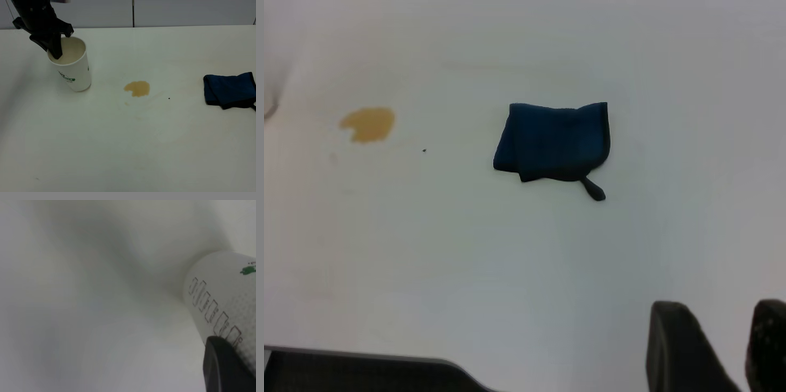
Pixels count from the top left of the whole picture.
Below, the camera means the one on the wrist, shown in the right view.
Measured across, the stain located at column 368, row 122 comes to 7.0 centimeters.
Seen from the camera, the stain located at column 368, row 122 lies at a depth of 64.0 centimeters.
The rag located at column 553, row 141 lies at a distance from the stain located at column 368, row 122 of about 24.3 centimeters.
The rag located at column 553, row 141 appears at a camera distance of 57.9 centimeters.
